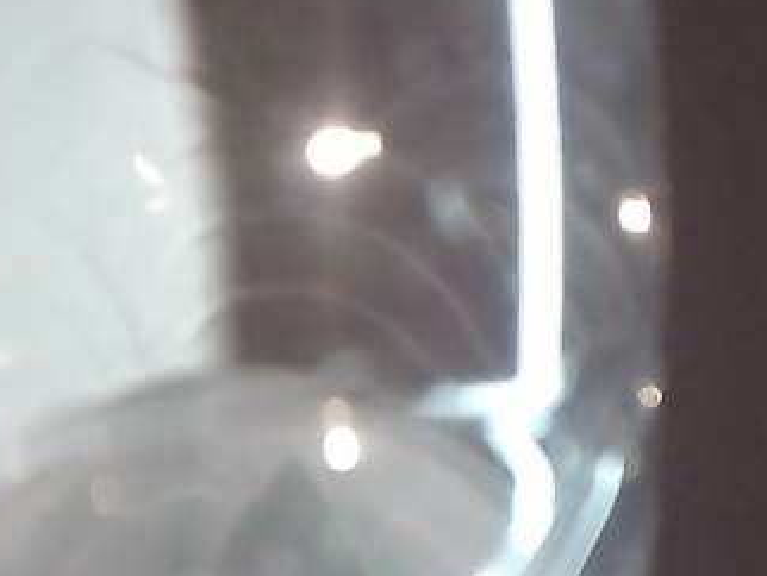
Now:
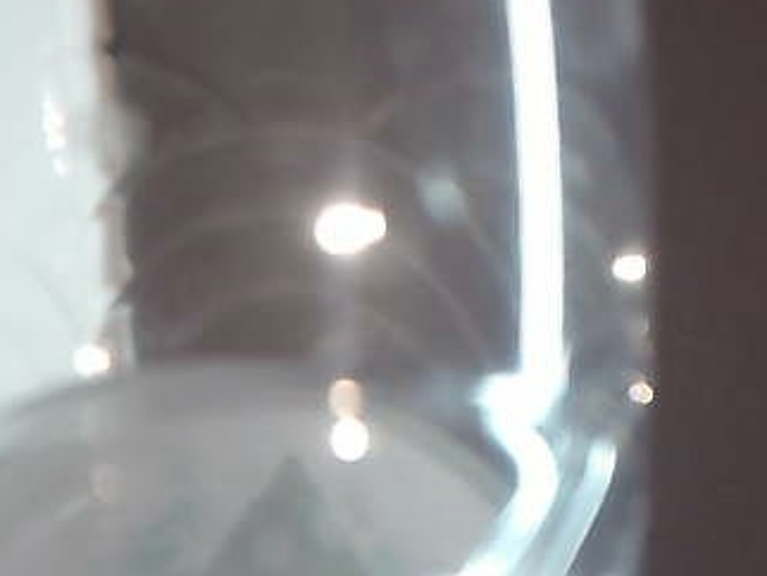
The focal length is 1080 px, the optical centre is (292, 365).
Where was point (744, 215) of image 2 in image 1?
out of view
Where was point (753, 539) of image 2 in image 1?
out of view
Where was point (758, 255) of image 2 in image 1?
out of view
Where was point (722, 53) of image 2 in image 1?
out of view
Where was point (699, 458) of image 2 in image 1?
out of view
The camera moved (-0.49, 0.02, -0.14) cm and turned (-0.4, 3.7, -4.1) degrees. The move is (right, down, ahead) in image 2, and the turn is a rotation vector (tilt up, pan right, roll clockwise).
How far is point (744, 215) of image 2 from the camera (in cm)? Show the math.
Match in image 1: out of view, so can't triangulate
Depth ~ 37.6 cm
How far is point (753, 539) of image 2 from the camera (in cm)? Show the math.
Match in image 1: out of view, so can't triangulate
Depth ~ 38.7 cm
